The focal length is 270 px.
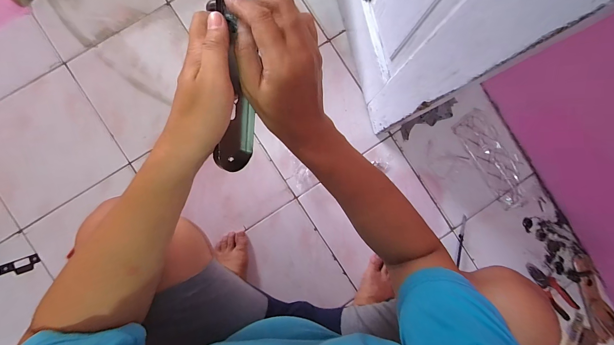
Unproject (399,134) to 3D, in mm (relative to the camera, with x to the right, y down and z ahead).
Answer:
(246, -100, 727)

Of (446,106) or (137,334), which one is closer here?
(137,334)

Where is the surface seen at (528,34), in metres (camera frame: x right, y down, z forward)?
(0.200, -0.125, 0.248)

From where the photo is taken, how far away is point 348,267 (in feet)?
2.337

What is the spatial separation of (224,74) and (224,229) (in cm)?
53.5

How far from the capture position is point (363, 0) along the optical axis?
1.905ft

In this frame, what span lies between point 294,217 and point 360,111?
33.3 cm

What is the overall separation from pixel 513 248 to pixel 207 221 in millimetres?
812

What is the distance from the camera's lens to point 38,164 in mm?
678

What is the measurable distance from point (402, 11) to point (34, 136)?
0.881 metres

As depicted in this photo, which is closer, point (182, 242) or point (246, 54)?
point (246, 54)

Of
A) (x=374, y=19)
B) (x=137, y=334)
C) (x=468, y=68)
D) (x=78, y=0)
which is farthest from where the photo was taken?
(x=78, y=0)

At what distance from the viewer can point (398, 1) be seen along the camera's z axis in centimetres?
46.0

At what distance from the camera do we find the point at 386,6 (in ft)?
1.651

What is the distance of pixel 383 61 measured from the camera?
570 millimetres

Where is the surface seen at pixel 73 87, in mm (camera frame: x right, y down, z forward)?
(-586, -215, 689)

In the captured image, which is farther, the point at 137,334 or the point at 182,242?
the point at 182,242

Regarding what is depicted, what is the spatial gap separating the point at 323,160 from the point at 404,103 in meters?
0.289

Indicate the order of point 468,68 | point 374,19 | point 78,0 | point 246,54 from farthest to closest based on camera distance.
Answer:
point 78,0 > point 374,19 > point 468,68 > point 246,54

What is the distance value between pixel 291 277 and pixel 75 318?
1.661ft

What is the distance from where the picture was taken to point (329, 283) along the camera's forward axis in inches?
28.06

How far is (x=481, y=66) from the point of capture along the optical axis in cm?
30.8

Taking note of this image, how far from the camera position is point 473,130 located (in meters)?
0.730
